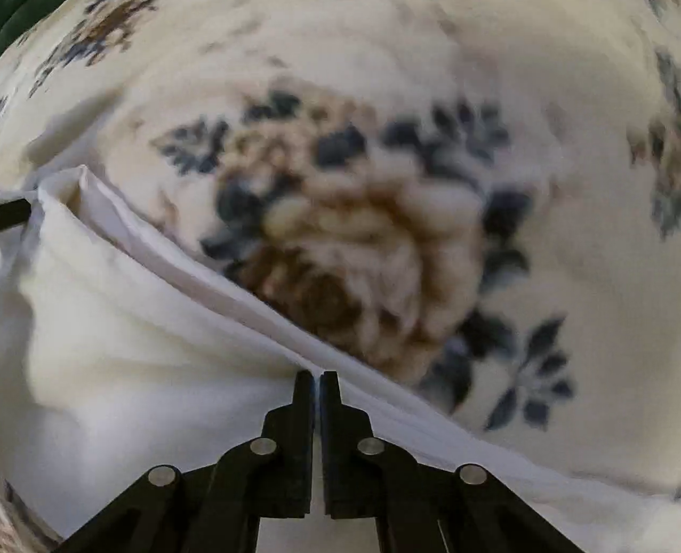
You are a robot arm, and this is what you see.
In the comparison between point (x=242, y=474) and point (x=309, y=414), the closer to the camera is point (x=242, y=474).
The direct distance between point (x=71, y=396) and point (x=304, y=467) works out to 12.9 centimetres.
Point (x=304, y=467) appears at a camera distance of 6.7 centimetres.
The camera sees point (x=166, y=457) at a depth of 9.8 centimetres.
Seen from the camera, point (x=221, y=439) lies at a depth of 10.0 centimetres.
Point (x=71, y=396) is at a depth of 11.1 centimetres.
